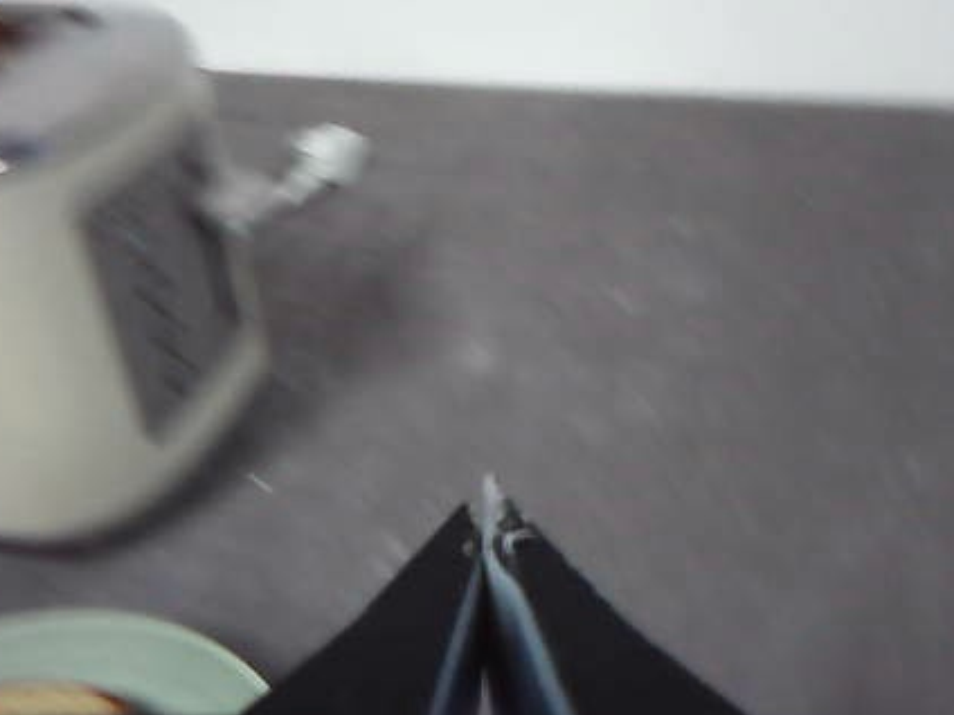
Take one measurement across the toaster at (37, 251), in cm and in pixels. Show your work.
Real span ≈ 20.8 cm
Edges: (37, 7), (37, 540)
Apparent span = 540 − 7 = 533 px
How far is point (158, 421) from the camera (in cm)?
39.4
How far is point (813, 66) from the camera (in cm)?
72.1
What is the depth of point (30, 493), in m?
0.376
